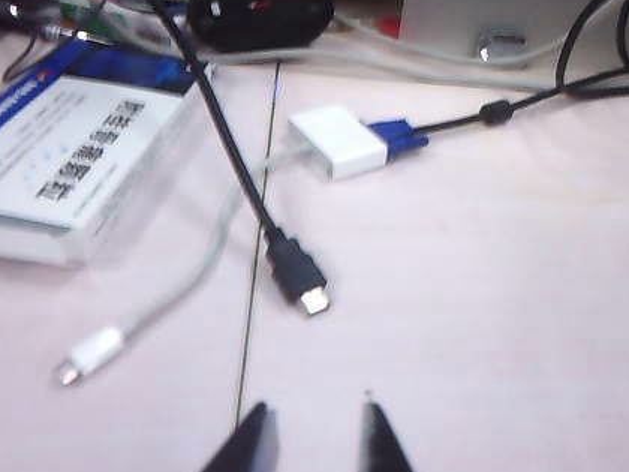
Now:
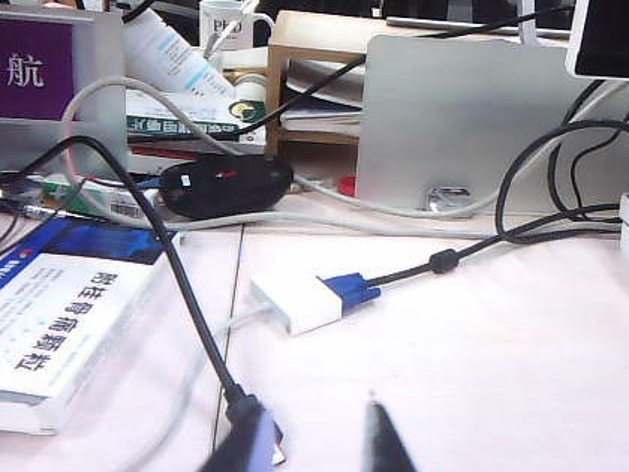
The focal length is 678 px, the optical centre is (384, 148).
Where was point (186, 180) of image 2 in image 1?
[216, 9]
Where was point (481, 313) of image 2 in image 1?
[536, 169]
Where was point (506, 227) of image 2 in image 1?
[567, 79]
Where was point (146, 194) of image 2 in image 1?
[173, 19]
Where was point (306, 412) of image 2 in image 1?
[350, 260]
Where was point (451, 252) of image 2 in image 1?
[504, 103]
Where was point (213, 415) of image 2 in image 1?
[252, 256]
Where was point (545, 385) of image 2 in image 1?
[607, 248]
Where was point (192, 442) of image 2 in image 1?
[230, 281]
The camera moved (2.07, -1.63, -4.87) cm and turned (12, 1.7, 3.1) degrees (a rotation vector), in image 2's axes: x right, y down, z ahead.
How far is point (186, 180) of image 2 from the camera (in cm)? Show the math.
In image 1: (216, 9)
Lens distortion: small
Corrected for the turn = (216, 9) rotated by (-12, -1.7, -3.1) degrees = (194, 162)
Disparity in y = 162 − 180 = -18 px
Pixels from centre = 162 − 148 = 14 px
Depth = (focal length × move down − pixels from centre × move ahead) / disparity = (678 × (-1.63) − 14 × (-4.87)) / (-18) = (-1105.14 − (-68.18)) / (-18) = -1036.96 / (-18) = 57.6 cm
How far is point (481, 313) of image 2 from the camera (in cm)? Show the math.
In image 1: (536, 169)
Lens distortion: small
Corrected for the turn = (536, 169) rotated by (-12, -1.7, -3.1) degrees = (524, 306)
Disparity in x = 524 − 481 = 43 px
Pixels from centre = 524 − 384 = 140 px
Depth = (focal length × move right − pixels from centre × move ahead) / disparity = (678 × 2.07 − 140 × (-4.87)) / 43 = (1403.46 − (-681.8)) / 43 = 2085.26 / 43 = 48.5 cm
